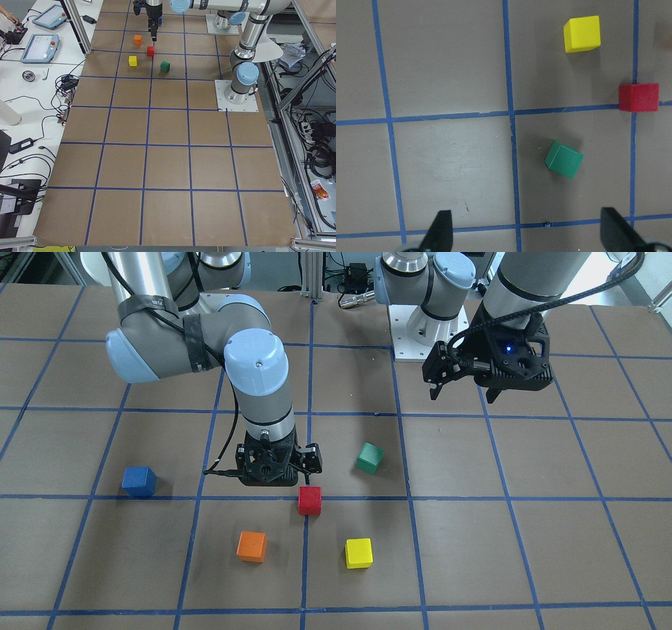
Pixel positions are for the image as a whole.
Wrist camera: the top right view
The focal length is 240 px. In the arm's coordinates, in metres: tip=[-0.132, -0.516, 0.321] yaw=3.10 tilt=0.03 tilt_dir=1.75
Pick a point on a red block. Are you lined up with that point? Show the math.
Red block: at (639, 97)
Where the gripper would land: (510, 133)
Error right in the image ≈ 0.225 m
Error up in the image ≈ 0.071 m
Image right, in the arm's axes = (cos(yaw), sin(yaw)) = (cos(3.10), sin(3.10)) = (-0.999, 0.042)
Image up, in the arm's axes = (-sin(yaw), cos(yaw)) = (-0.042, -0.999)
Move = error right × image right + error up × image up = 0.225 × (-0.999, 0.042) + 0.071 × (-0.042, -0.999) = (-0.228, -0.061) m
Target = tip + move = (-0.132, -0.516) + (-0.228, -0.061) = (-0.360, -0.577) m
Distance to move = √((-0.228)² + (-0.061)²) = 0.236 m
Lined up (within 0.02 m)? 0.236 ≥ 0.02, so no
